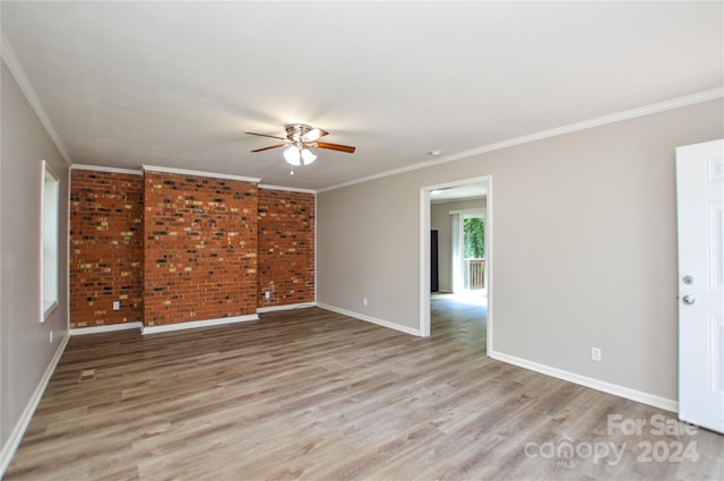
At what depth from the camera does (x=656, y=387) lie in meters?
2.79

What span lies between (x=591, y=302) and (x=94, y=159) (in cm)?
611

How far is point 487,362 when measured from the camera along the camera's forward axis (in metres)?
3.84

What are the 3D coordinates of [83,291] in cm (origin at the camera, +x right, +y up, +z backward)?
(-403, -74, -498)

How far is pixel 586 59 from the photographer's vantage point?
211cm

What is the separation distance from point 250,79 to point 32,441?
2.83 meters

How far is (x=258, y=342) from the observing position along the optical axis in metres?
4.59

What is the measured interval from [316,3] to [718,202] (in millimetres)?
2939

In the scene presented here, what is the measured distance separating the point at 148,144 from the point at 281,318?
3.39 m

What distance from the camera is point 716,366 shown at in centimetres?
241

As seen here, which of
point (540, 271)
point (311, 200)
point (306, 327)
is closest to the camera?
point (540, 271)

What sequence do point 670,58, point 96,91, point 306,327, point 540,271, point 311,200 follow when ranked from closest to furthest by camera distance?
point 670,58 < point 96,91 < point 540,271 < point 306,327 < point 311,200

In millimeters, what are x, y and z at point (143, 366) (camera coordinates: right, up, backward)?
(-2347, -1346, -3693)

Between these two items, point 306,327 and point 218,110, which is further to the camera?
point 306,327

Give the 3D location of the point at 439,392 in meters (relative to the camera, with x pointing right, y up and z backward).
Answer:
(0.69, -1.36, -3.08)

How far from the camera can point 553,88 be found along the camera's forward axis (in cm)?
252

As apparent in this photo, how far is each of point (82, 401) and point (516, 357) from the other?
412 cm

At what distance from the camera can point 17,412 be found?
7.61ft

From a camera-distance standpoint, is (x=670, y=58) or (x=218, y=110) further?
(x=218, y=110)

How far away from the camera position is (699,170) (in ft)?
8.13

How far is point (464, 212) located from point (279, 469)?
7.77 m

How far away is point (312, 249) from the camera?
23.8 ft

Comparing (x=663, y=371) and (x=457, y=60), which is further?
(x=663, y=371)
